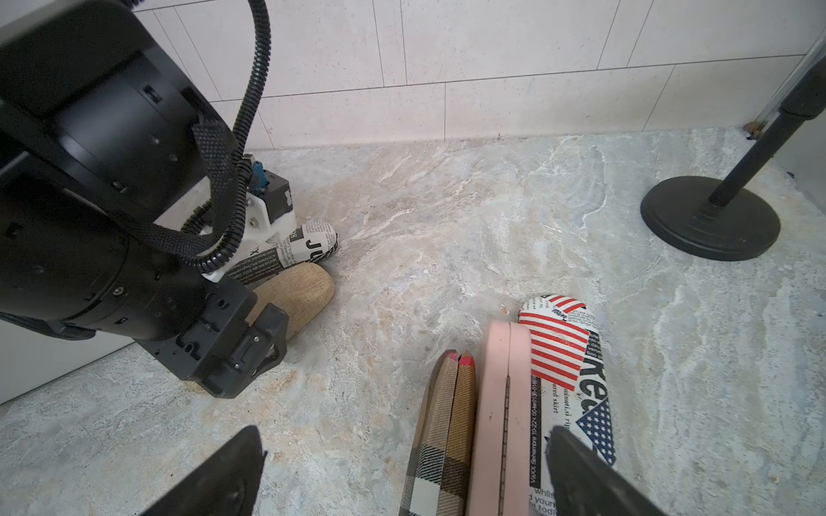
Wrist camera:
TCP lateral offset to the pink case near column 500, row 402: 62 millimeters right.
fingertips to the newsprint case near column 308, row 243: 279 millimeters.
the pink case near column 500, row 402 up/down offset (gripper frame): 62 millimeters down.
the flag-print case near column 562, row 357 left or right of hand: Right.
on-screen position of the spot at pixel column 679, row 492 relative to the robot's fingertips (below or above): Below.
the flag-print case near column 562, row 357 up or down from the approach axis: Down.
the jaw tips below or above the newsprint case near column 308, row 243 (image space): Below.
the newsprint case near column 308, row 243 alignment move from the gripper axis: 110 millimeters left and 34 millimeters down.
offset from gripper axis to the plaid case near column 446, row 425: 29 millimeters right and 79 millimeters down.
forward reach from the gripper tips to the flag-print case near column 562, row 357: 114 millimeters.
